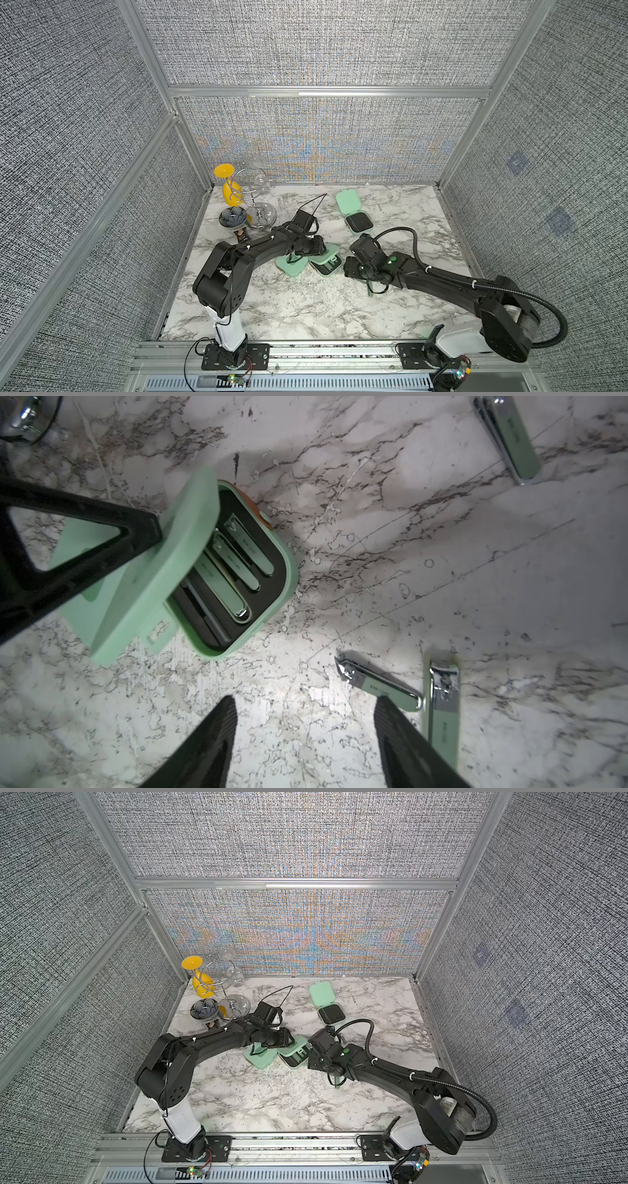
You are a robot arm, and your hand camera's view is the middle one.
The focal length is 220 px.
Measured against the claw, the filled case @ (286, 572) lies left.
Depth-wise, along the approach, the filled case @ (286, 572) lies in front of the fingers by 8 centimeters.
